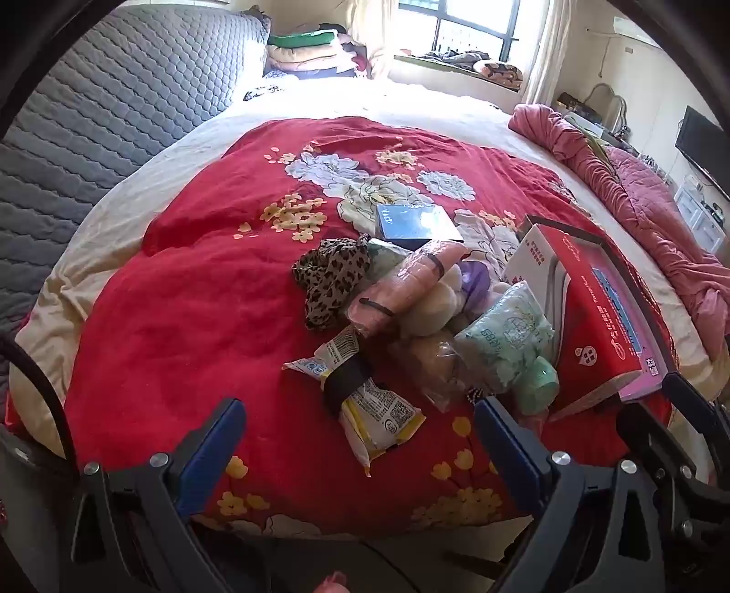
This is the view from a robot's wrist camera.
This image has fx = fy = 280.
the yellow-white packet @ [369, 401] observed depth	17.8 centimetres.
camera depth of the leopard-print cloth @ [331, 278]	21.6 centimetres.
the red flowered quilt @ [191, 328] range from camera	22.3 centimetres.
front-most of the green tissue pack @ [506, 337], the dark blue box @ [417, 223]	The green tissue pack.
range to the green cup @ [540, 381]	17.9 centimetres.
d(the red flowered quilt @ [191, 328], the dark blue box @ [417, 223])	23.3 centimetres.
